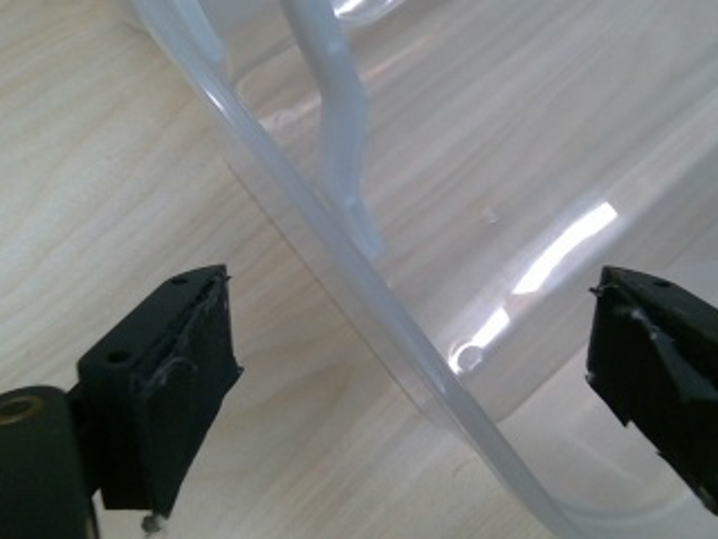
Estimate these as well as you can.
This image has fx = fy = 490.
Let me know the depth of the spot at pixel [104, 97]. The spot at pixel [104, 97] lies at roughly 19.0 cm from the camera.
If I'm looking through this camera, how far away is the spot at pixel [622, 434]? The z-distance from the camera to the spot at pixel [622, 434] is 19.9 cm.
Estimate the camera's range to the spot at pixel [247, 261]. The camera is separated from the spot at pixel [247, 261] by 18.8 cm.
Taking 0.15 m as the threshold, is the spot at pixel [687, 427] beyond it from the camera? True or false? False
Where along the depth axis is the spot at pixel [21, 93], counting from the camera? Measured from the camera, the spot at pixel [21, 93] is 18.6 cm away.
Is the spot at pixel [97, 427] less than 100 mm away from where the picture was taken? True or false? True
